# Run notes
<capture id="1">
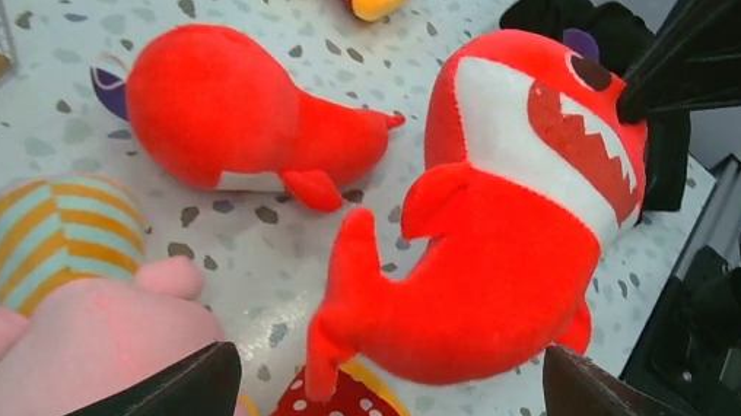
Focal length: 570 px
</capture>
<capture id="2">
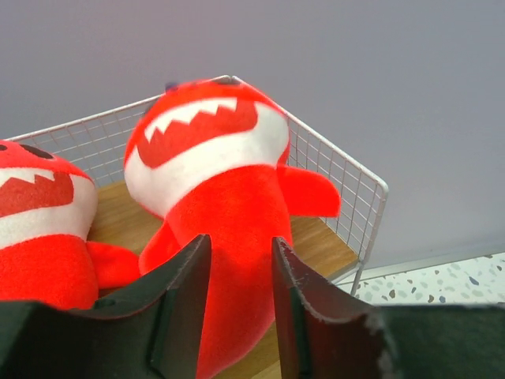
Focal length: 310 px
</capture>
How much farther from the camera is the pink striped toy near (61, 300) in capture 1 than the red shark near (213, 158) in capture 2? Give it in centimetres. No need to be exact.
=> 11
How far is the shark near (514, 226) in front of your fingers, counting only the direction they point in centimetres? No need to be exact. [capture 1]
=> 8
